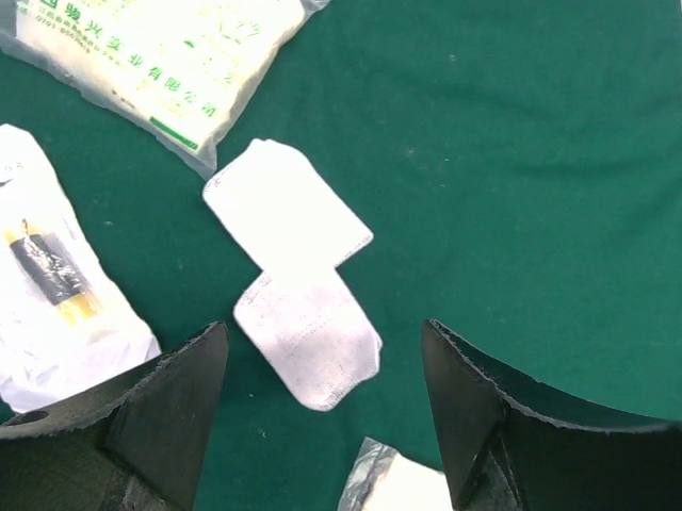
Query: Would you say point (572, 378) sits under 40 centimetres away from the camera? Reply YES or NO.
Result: YES
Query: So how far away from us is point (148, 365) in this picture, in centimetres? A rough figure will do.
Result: The depth is 10 centimetres.
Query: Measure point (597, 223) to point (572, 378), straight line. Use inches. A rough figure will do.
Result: ~4 inches
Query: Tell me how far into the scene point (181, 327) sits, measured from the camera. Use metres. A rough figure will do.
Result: Depth: 0.17 metres.
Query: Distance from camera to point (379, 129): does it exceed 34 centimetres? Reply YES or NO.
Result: NO
